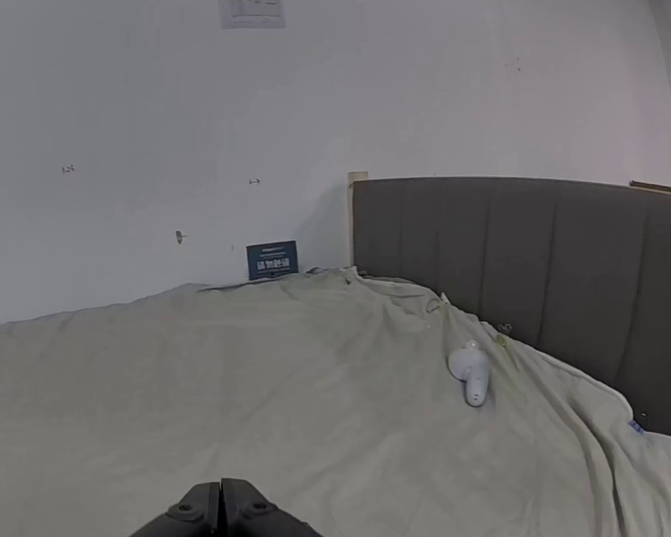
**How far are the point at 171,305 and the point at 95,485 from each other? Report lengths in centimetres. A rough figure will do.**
Approximately 69 cm.

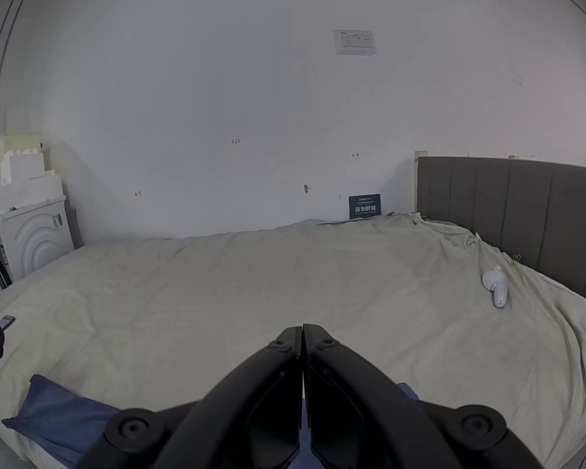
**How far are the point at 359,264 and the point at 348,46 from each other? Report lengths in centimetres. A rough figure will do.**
Approximately 112 cm.

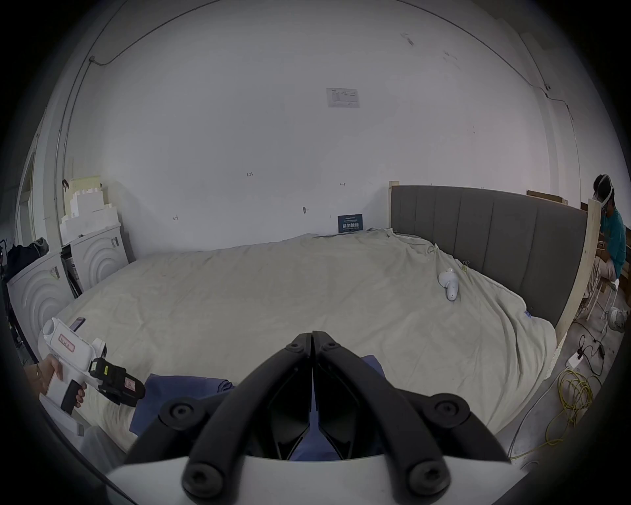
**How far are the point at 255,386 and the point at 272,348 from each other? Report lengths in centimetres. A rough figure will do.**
Approximately 35 cm.

